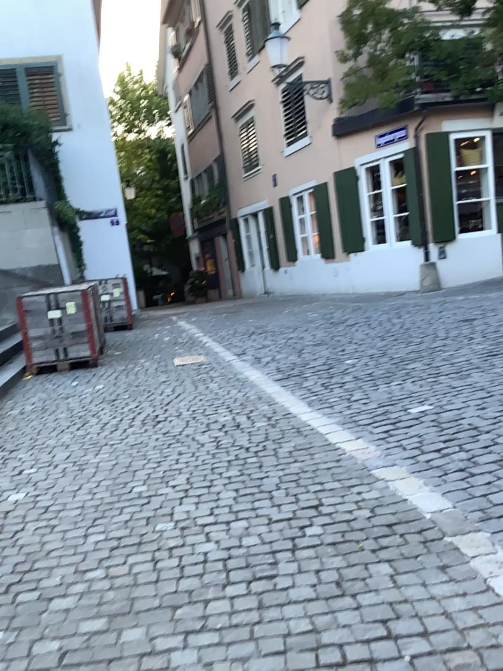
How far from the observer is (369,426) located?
474 cm

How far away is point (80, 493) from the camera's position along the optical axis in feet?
13.3

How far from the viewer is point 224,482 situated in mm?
3994

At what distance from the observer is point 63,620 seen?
2.62 m

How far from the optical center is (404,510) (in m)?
3.32

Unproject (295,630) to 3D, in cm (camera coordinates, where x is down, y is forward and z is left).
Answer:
(96, 238, -14)

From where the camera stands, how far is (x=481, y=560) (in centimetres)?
274

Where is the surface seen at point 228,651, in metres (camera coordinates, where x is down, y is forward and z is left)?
(0.99, 2.29, 0.07)

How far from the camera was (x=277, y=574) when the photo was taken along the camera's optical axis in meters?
2.82

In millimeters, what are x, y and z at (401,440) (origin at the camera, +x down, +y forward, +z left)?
(623, 4355, -882)

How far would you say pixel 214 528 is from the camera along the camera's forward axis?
11.0ft

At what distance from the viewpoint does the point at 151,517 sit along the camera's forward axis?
3571mm
